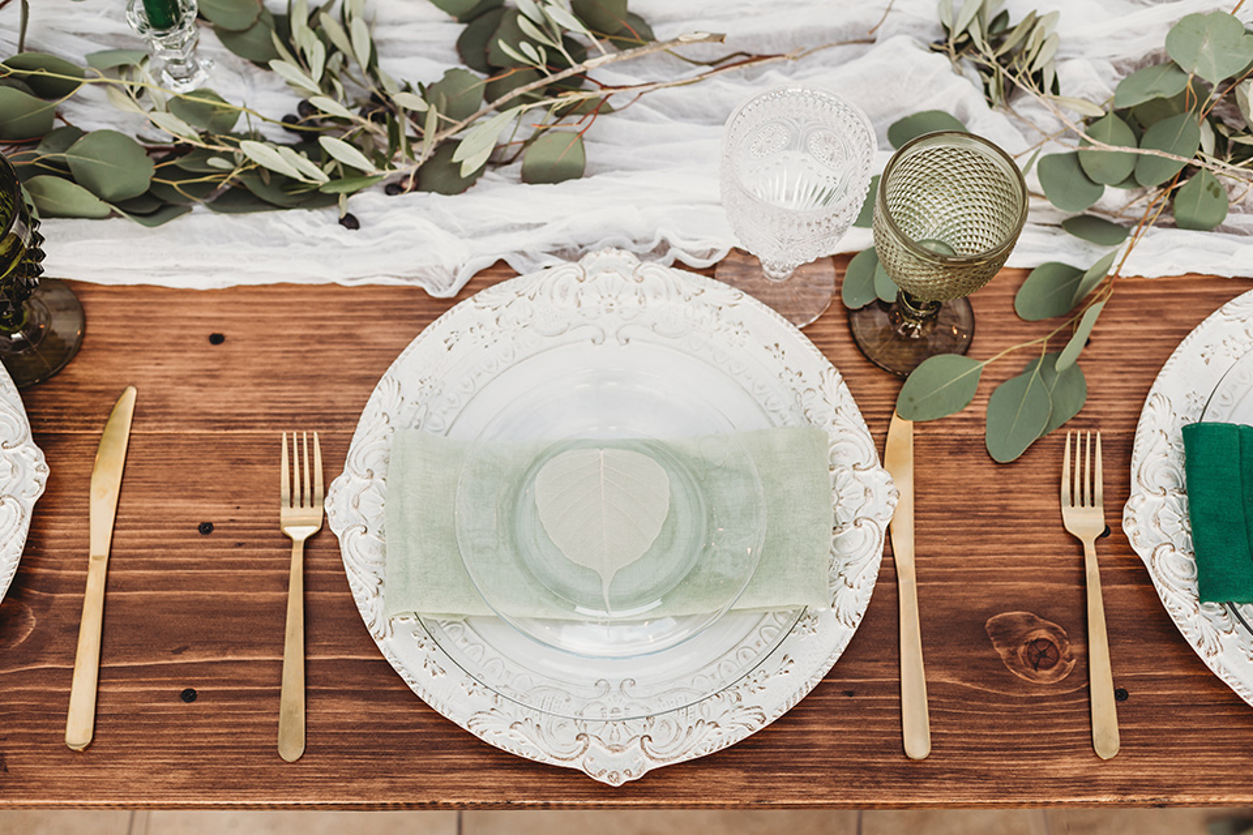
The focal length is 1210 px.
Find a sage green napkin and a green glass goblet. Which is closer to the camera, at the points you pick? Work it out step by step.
Sage green napkin: pixel (458, 595), depth ≈ 66.9 cm
Green glass goblet: pixel (937, 245), depth ≈ 75.0 cm
Compare the depths: 66.9 < 75.0
Closer: sage green napkin
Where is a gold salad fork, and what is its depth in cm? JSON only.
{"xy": [299, 531], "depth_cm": 71.4}
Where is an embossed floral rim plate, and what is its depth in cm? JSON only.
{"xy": [734, 392], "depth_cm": 73.4}
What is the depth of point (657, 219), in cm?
82.7
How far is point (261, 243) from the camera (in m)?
0.807
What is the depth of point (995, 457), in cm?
73.2
